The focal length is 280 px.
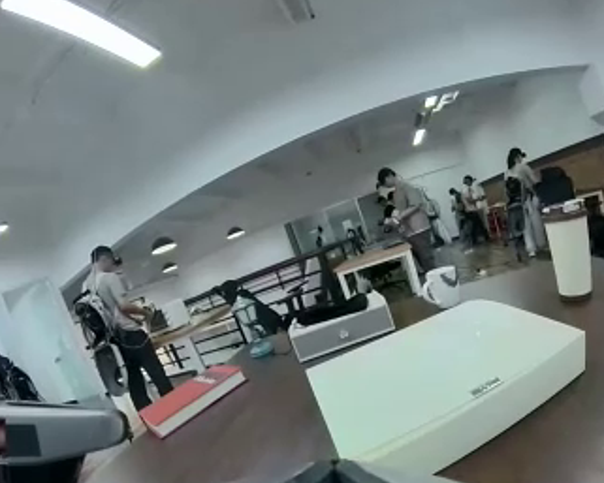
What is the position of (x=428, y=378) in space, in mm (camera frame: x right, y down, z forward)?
(141, 148, 269)

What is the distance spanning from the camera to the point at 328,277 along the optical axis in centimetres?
299.0

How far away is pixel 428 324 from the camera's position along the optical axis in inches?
16.63

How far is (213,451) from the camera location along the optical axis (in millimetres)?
373

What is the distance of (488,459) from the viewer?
180 mm

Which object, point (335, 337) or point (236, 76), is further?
point (236, 76)

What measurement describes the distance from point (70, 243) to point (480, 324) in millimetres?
5249

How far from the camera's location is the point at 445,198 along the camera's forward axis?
202.46 inches

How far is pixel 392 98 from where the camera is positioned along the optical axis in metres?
2.690

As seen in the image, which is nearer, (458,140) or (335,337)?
(335,337)

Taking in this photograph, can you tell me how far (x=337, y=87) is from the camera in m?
2.838

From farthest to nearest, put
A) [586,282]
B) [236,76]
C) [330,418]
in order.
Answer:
[236,76] → [586,282] → [330,418]

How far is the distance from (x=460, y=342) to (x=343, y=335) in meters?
0.333

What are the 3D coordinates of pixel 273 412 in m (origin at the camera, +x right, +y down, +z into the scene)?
(-0.057, 0.301, 0.442)

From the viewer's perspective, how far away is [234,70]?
308.8 centimetres

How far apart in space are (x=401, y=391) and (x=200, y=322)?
101.48 inches

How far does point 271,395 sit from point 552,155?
4732 mm

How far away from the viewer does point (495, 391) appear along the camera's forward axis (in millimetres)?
206

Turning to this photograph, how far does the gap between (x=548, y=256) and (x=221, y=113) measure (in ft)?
13.997

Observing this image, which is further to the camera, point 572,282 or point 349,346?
point 349,346

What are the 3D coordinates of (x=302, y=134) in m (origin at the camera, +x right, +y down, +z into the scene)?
(-0.009, -1.102, 2.965)

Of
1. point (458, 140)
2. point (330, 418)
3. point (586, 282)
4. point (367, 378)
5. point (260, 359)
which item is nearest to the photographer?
point (330, 418)

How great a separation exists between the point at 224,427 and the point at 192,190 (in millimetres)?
3258
